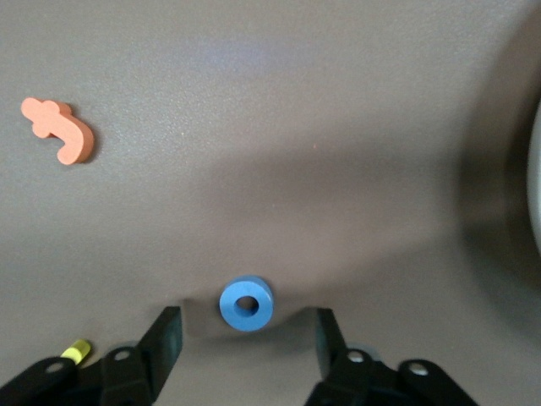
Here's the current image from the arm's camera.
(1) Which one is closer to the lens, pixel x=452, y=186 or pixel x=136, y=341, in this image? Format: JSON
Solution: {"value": "pixel x=452, y=186"}
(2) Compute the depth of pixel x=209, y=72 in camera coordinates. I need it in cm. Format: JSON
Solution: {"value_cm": 13.9}
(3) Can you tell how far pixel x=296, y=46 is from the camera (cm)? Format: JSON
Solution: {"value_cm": 13.6}
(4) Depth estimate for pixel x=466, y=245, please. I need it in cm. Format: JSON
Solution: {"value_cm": 14.6}
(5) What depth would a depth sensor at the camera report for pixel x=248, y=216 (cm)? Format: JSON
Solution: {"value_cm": 14.9}
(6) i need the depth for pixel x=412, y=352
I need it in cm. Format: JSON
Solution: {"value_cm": 15.8}
